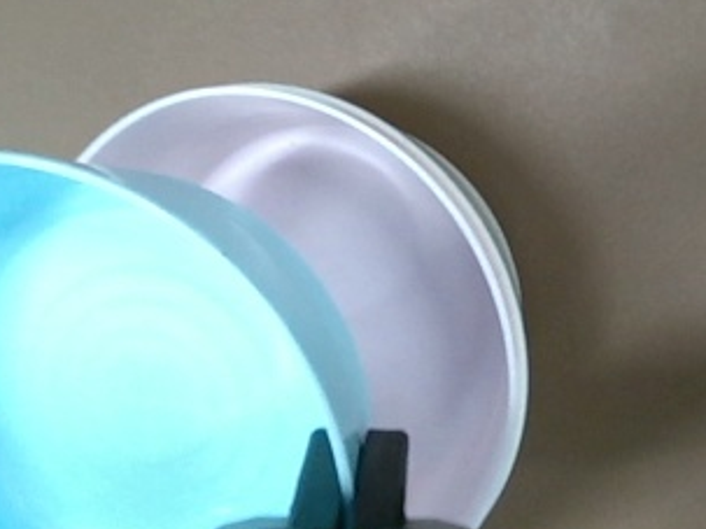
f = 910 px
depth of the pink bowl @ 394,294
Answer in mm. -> 241mm.
